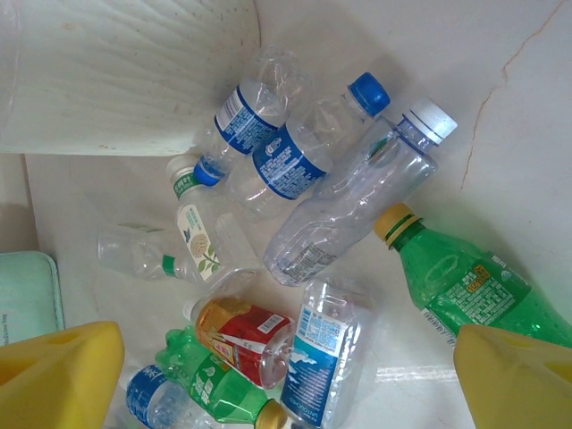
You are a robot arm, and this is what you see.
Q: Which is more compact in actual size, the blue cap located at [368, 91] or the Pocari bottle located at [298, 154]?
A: The blue cap.
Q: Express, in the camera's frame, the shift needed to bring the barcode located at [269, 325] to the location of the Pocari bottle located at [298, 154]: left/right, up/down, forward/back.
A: Right 0.025 m, up 0.147 m and back 0.044 m.
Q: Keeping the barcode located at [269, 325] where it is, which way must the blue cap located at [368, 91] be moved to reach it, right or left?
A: Left.
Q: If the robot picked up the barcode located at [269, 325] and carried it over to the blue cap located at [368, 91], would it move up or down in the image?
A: Up.
